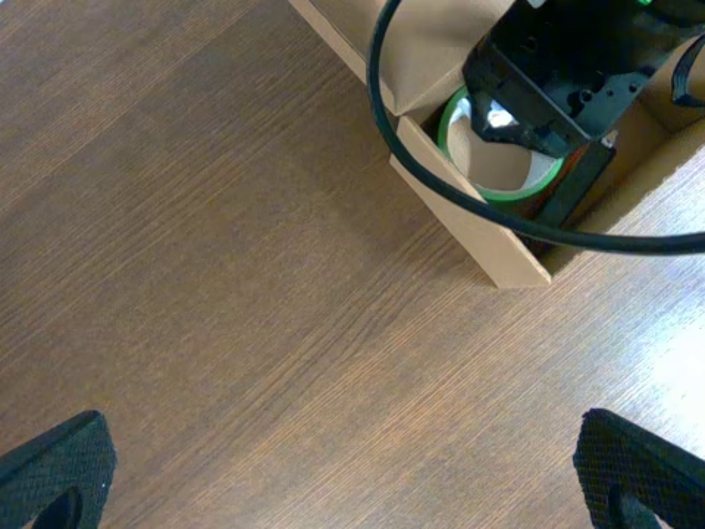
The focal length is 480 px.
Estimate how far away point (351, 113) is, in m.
0.389
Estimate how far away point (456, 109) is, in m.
0.337
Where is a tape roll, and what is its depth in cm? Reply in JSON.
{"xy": [511, 171], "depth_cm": 37.1}
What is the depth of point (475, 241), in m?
0.341
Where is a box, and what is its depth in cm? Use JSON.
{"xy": [439, 27], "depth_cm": 28.7}
